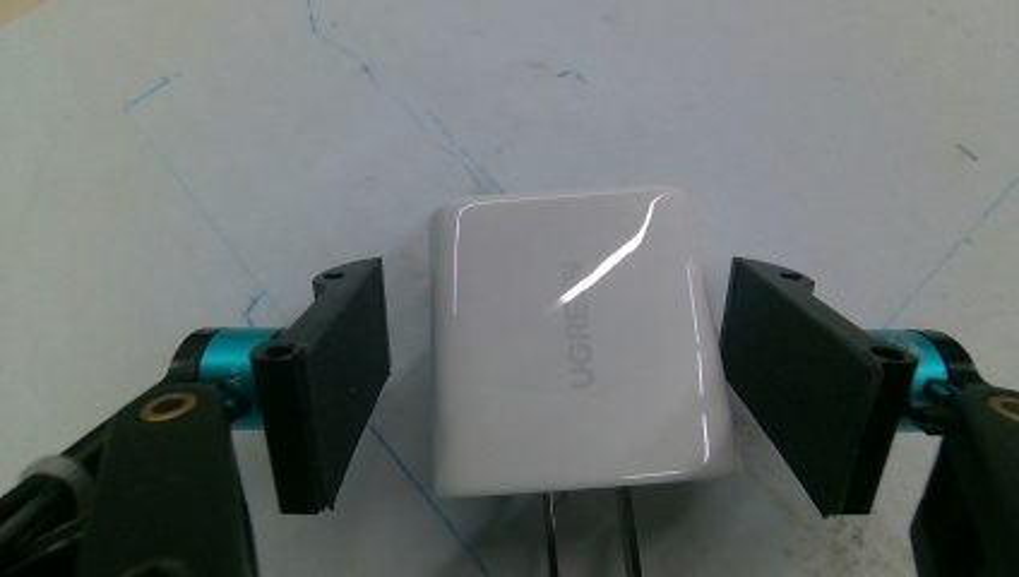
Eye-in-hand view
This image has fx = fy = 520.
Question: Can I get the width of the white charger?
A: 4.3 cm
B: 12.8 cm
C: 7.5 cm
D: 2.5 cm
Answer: A

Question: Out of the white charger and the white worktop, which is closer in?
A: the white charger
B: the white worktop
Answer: A

